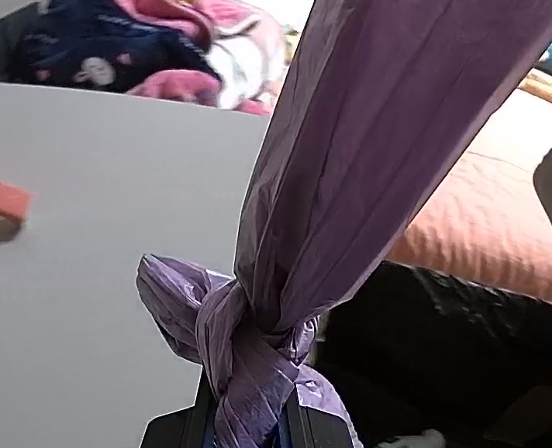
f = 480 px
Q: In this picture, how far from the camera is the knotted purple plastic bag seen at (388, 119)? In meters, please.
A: 0.067
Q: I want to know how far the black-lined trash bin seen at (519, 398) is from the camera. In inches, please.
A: 17.7
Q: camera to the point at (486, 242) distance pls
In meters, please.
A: 0.816
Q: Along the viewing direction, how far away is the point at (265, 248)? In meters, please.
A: 0.082
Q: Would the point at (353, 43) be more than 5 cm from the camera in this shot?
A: yes
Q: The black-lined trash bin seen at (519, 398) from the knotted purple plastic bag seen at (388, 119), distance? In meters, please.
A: 0.501
